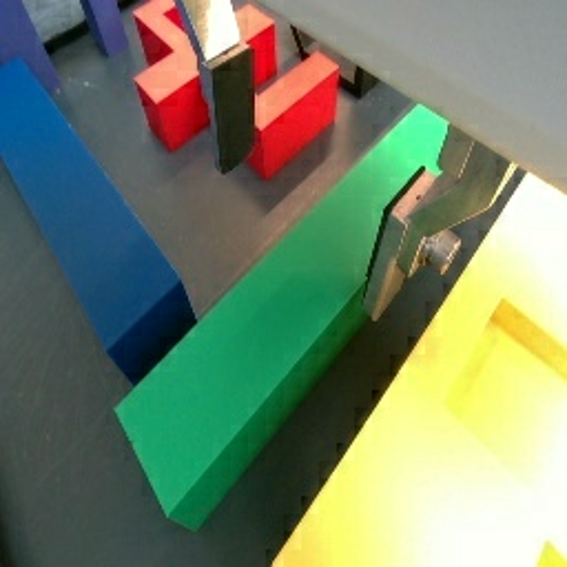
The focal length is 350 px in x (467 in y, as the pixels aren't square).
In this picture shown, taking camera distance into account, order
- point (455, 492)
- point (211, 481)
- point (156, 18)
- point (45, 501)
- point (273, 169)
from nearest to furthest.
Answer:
point (455, 492) < point (211, 481) < point (45, 501) < point (273, 169) < point (156, 18)

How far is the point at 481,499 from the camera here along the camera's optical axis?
9.2 cm

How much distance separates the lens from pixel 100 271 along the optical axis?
153 millimetres

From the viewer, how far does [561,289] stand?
0.119m

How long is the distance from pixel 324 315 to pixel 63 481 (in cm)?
12.7

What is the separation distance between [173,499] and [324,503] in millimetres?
51

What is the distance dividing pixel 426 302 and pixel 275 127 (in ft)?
0.371

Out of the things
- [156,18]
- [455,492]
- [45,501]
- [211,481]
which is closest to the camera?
[455,492]

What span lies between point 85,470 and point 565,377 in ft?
0.621

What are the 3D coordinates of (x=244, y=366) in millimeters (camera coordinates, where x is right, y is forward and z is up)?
(-12, 131, -23)

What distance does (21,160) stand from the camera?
18.8 centimetres

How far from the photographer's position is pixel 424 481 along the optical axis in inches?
3.73

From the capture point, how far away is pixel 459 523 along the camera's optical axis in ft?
0.296

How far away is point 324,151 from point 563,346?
0.158m

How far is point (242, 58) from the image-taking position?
12.8 cm

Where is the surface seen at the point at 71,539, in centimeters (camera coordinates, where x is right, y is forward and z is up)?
(-8.5, 14.2, -7.9)

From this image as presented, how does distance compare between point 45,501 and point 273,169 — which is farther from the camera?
point 273,169

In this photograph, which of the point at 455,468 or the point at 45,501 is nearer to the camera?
the point at 455,468

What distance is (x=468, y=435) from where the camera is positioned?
100 mm

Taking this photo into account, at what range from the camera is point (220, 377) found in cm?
13.0

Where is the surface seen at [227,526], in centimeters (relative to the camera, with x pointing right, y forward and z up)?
(-2.0, 14.1, -7.4)

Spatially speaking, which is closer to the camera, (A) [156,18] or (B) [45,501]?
(B) [45,501]

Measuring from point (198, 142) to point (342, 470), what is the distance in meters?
0.199
